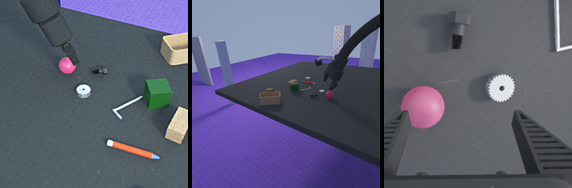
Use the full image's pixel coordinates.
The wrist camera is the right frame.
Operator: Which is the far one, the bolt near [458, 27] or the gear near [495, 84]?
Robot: gear
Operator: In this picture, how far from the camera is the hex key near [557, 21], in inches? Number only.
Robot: 7.8
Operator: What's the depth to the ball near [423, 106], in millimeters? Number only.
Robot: 142
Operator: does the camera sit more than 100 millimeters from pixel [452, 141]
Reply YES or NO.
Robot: YES
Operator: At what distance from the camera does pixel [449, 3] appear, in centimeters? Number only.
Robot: 16.2
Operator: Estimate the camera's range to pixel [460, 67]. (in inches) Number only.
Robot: 7.2
